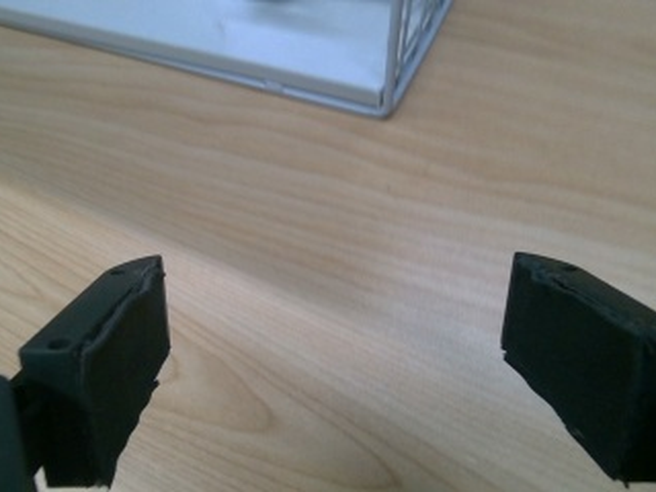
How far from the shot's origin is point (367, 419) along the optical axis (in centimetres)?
14.0

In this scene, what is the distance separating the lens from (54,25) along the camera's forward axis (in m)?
0.251

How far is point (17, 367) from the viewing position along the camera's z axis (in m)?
0.149

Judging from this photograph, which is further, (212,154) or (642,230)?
(212,154)

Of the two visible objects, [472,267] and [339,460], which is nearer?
[339,460]

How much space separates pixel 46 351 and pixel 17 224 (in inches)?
6.28

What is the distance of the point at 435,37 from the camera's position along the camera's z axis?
0.243m

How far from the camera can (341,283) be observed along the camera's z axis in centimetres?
16.5

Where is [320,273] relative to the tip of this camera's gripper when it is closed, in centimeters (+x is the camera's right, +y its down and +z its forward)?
(-0.4, 0.4, 5.5)

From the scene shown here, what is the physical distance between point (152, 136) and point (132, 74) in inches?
2.11

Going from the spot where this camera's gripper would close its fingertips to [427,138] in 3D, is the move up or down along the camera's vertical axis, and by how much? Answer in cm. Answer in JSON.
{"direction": "up", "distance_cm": 5.5}

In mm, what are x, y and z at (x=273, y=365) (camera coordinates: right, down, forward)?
(-18, 40, 149)

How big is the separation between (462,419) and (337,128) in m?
0.134

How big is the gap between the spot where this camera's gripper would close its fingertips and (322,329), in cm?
4.9

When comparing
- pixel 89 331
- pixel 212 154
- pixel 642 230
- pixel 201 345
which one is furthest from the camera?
pixel 212 154

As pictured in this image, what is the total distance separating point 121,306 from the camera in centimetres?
7.4

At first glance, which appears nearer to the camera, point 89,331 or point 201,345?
point 89,331

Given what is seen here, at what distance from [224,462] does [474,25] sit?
24.5cm

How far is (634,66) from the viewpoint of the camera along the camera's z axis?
8.86 inches

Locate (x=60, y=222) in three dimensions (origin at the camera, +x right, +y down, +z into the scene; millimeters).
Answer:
(-116, -10, 184)

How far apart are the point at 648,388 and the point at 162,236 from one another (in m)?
0.161

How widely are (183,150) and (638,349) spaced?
187mm

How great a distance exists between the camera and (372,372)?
14.7 centimetres

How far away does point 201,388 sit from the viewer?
0.145 meters

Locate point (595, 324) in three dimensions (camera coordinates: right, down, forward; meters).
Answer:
(0.043, 0.013, 0.075)

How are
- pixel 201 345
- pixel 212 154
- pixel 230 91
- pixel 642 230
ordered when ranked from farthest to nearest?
pixel 230 91 > pixel 212 154 > pixel 642 230 > pixel 201 345

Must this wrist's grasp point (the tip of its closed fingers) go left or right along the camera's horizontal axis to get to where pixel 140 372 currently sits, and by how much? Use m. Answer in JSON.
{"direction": "left", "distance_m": 0.035}
